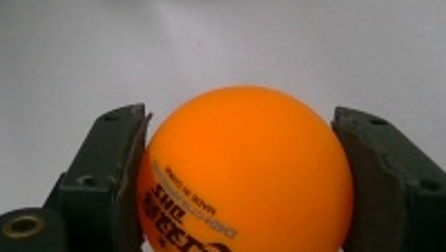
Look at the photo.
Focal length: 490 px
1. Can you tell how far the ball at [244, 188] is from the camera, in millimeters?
65 millimeters
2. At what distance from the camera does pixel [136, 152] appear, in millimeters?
81 millimeters
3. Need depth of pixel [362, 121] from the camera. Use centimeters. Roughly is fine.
9 centimeters
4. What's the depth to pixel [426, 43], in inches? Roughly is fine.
6 inches
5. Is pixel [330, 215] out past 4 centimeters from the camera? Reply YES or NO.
YES
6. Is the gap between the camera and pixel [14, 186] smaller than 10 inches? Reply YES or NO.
YES
